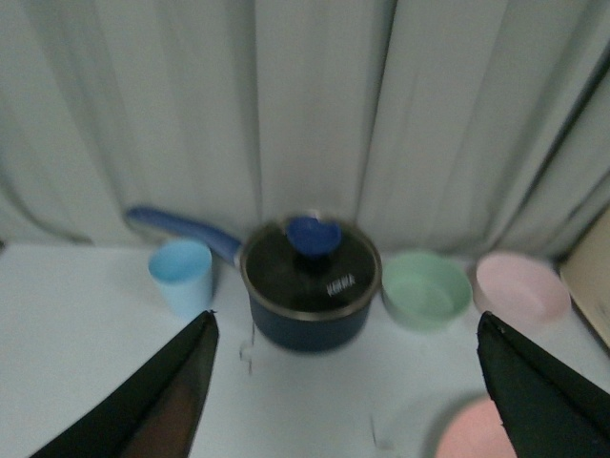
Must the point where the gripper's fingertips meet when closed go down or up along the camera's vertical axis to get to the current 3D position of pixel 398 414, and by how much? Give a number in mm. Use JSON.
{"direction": "down", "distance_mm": 176}

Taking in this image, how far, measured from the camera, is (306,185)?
47.2cm

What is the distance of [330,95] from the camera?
0.384m

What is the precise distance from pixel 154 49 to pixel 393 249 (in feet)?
1.287

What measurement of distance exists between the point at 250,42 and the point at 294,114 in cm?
8.0

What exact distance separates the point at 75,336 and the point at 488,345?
511mm

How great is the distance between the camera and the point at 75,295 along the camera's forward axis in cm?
51.4

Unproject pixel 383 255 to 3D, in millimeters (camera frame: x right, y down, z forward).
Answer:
(116, 31, 560)

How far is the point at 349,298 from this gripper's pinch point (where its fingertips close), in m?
0.320

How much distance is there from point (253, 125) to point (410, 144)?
175 millimetres

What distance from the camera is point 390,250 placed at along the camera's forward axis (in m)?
0.562

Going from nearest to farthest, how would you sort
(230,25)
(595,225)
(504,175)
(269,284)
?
(230,25), (269,284), (504,175), (595,225)

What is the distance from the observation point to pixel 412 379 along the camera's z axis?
446mm

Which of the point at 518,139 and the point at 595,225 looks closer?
the point at 518,139

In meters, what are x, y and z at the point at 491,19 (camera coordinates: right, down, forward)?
(0.162, -0.186, 0.327)

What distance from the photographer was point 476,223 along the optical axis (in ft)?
1.734

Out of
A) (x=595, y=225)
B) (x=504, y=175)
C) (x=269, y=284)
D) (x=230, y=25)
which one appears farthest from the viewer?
(x=595, y=225)

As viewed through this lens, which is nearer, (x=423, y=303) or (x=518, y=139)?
(x=518, y=139)

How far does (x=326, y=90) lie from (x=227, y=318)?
30.5 centimetres

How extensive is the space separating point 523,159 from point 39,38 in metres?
0.514

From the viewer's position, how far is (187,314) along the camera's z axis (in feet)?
1.597

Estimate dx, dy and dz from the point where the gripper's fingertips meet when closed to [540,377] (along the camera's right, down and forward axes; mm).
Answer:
(39, 7, -26)

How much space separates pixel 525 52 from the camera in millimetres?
363

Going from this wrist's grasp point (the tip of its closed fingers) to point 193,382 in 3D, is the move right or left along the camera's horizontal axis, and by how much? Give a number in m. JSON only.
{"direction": "left", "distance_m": 0.034}

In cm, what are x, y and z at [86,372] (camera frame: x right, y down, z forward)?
(-25.4, 16.0, 43.7)

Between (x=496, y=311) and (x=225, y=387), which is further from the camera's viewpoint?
(x=496, y=311)

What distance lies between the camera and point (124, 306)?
503mm
